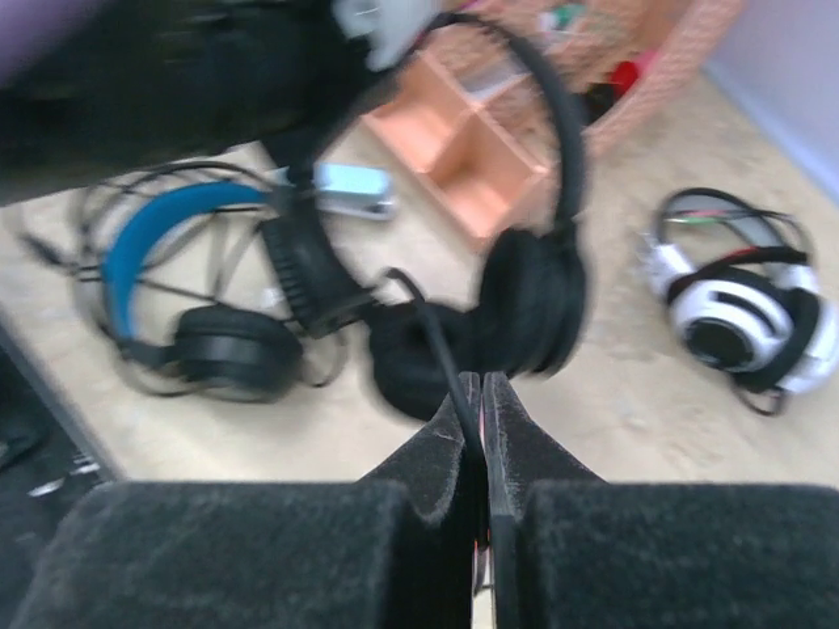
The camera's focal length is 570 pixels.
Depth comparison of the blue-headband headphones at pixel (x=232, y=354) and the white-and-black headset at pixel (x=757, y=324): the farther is the white-and-black headset.
